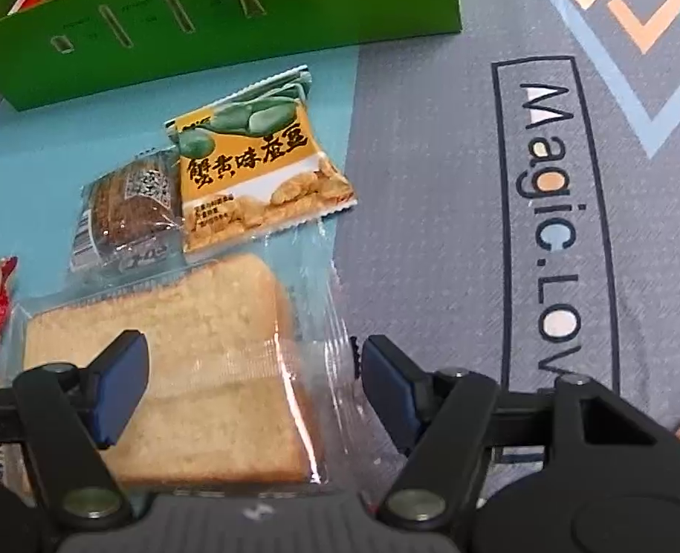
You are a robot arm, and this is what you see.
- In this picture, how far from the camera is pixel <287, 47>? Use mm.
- roughly 244 millimeters
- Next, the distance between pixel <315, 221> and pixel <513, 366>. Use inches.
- roughly 3.4 inches
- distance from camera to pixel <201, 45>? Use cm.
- roughly 24.4 centimeters
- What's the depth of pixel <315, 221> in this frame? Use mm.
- roughly 200 millimeters
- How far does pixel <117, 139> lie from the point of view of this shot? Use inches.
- roughly 10.0 inches
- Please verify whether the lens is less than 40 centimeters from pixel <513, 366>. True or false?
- true
